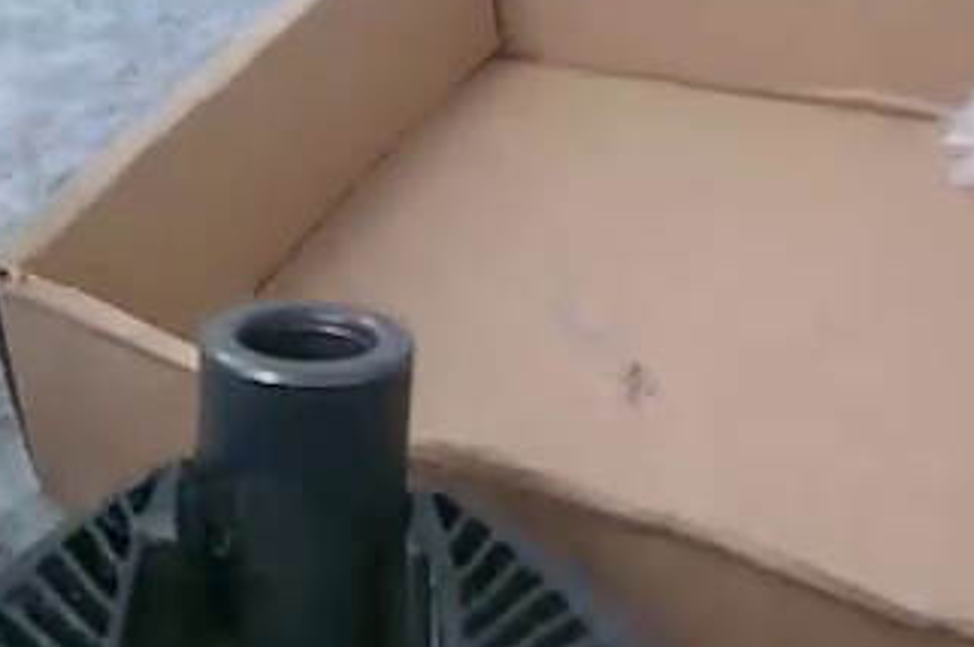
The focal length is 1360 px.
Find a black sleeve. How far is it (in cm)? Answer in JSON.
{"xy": [300, 512], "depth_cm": 11.2}
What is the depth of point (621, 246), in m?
0.236
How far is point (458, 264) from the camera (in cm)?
23.6
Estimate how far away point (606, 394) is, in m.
0.206
